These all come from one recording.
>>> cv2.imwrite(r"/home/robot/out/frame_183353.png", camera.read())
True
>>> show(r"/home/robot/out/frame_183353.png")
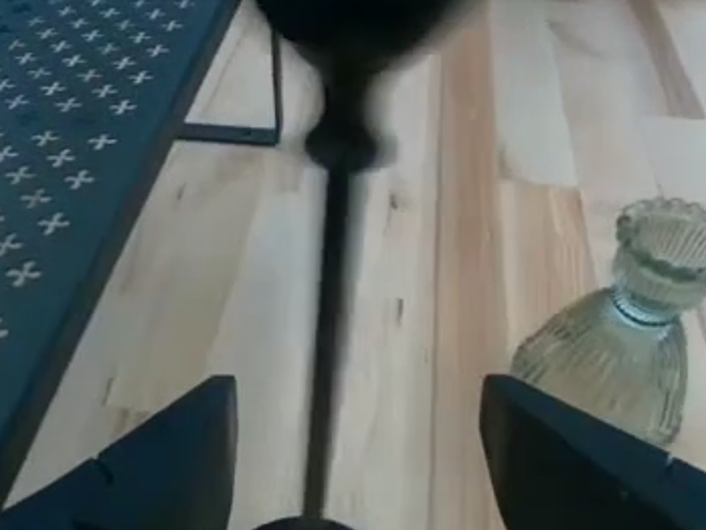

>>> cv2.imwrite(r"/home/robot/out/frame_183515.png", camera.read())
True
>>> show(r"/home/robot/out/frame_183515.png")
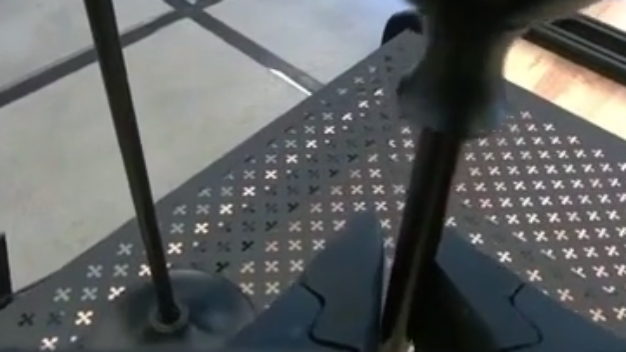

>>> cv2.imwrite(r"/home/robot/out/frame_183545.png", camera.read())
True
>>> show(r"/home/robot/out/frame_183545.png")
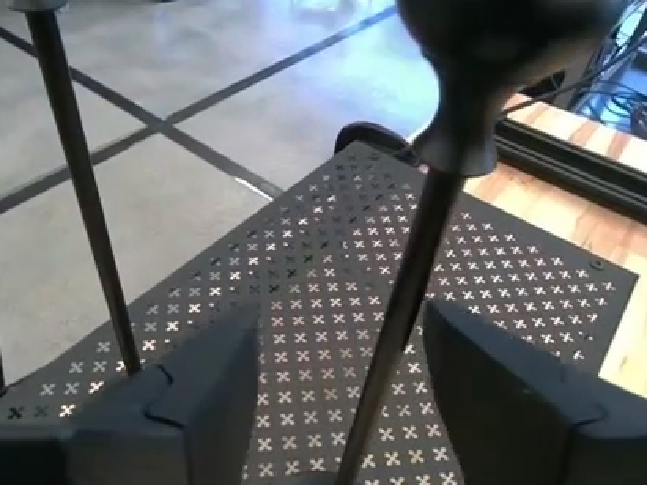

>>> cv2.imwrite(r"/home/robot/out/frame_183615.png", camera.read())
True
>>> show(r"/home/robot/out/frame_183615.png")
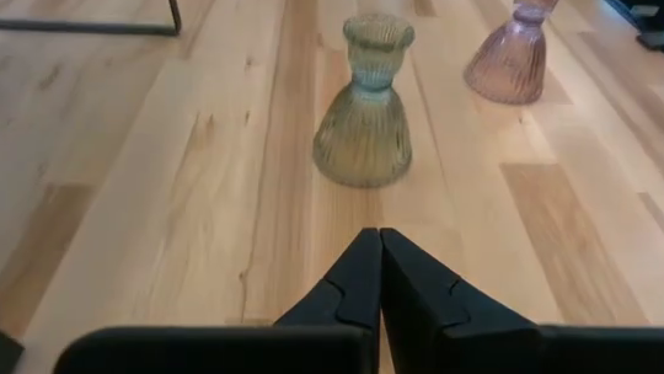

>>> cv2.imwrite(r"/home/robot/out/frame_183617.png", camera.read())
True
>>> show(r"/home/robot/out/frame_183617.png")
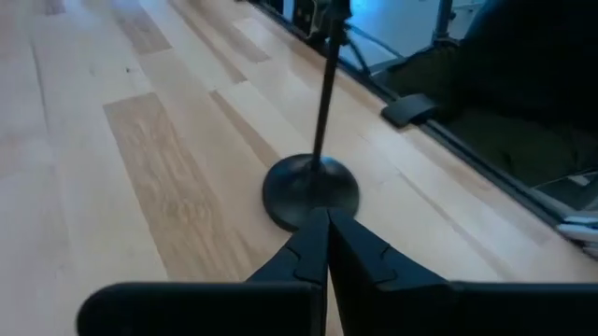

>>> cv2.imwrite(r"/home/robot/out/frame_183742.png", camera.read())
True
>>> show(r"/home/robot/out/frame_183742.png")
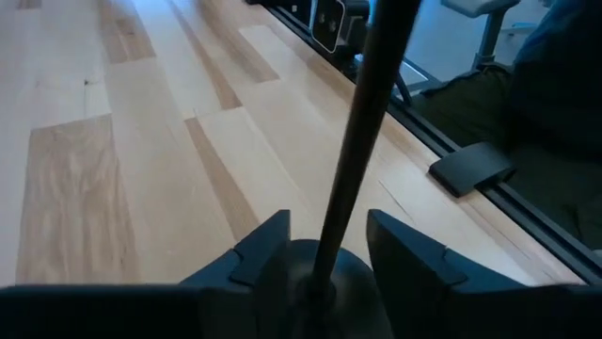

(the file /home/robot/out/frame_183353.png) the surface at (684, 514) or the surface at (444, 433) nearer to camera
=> The surface at (684, 514) is in front.
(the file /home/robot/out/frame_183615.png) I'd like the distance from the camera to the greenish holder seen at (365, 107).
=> Around 9.8 inches.
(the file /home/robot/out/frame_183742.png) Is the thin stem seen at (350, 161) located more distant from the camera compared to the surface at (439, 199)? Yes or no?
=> No.
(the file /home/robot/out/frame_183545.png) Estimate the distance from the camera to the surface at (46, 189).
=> Maybe 74.0 inches.
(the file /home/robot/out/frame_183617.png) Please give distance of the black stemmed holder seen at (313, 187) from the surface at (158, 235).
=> The distance is about 4.4 inches.
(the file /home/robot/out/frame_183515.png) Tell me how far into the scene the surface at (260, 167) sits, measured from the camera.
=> About 19.3 inches from the camera.
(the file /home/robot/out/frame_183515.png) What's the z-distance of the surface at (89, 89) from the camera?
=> Estimated at 75.3 inches.
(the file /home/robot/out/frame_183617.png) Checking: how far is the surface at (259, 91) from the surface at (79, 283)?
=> The distance is about 8.8 inches.
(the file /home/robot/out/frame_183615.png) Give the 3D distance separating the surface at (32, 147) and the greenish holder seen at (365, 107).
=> That's roughly 9.2 inches.
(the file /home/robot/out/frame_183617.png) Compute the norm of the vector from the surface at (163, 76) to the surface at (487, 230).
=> Around 13.1 inches.
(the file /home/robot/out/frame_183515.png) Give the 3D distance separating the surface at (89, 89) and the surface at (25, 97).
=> roughly 7.8 inches
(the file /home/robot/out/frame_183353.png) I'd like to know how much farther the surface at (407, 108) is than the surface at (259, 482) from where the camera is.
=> The surface at (407, 108) sits 7.7 inches further back.
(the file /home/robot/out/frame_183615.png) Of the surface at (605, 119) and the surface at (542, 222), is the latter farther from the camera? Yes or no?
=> No.
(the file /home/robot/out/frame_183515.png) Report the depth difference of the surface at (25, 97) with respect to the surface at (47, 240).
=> The surface at (25, 97) is farther by 15.0 inches.
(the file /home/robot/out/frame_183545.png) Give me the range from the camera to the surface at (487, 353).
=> Close to 3.2 inches.
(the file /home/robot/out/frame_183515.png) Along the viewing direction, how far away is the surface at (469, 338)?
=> Depth: 2.7 inches.
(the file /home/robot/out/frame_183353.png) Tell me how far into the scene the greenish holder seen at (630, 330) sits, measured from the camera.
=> The greenish holder seen at (630, 330) sits about 9.8 inches away.
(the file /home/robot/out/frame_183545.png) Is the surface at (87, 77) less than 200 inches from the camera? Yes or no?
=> Yes.
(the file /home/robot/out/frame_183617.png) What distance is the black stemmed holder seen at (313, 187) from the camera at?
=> 8.9 inches or so.
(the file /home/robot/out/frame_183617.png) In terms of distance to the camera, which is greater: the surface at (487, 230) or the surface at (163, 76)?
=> The surface at (163, 76) is more distant.
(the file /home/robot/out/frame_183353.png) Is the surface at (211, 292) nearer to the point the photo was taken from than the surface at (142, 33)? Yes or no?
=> No.
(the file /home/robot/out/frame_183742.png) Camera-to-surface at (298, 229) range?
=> Roughly 6.6 inches from the viewpoint.
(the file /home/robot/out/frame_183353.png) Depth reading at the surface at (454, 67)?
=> About 19.3 inches from the camera.
